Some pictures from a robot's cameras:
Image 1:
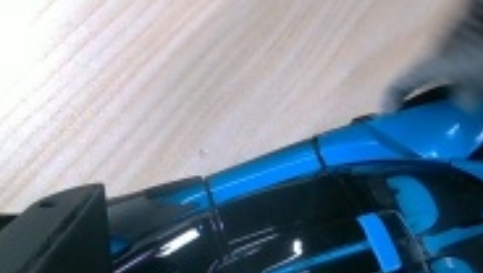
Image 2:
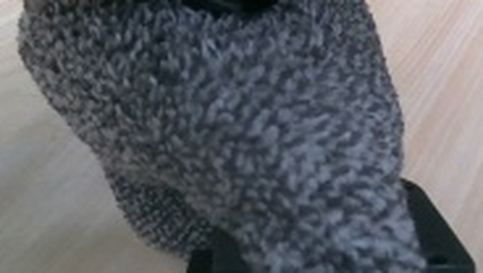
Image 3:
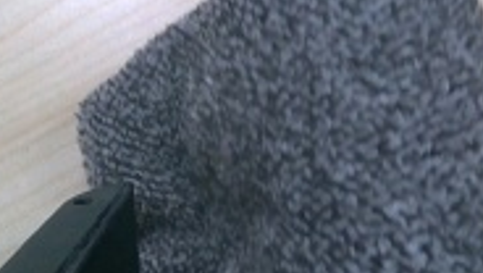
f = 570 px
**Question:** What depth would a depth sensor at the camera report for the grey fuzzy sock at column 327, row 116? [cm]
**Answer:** roughly 8cm

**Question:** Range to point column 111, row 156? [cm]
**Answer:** roughly 13cm

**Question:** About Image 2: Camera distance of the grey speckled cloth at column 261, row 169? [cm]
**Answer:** roughly 8cm

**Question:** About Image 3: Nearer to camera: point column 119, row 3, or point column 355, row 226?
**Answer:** point column 355, row 226

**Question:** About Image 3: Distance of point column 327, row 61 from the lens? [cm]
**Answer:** roughly 9cm

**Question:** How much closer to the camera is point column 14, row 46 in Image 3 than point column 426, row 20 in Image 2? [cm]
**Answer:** 9cm

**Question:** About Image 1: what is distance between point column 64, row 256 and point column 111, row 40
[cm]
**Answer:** roughly 11cm

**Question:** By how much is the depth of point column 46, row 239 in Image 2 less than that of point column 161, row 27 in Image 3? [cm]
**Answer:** 3cm

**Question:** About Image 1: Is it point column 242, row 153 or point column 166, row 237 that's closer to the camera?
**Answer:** point column 166, row 237

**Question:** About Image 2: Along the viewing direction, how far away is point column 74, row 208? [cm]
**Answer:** roughly 17cm

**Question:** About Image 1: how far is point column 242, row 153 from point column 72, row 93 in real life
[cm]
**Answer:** roughly 5cm

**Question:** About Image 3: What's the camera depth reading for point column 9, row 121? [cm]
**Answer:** roughly 16cm

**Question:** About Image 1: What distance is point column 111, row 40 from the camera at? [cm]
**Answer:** roughly 17cm

